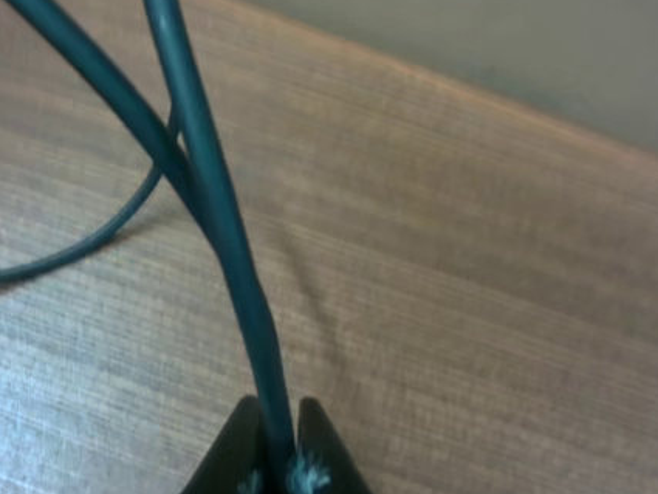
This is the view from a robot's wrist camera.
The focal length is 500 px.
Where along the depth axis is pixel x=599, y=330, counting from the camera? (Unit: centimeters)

19.4

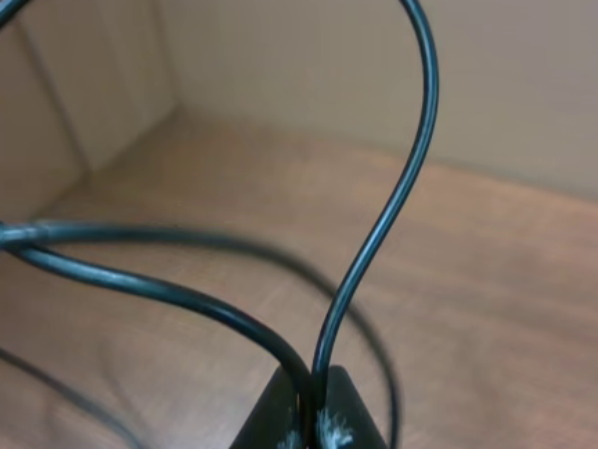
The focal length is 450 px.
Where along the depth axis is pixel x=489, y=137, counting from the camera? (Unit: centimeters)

30.4

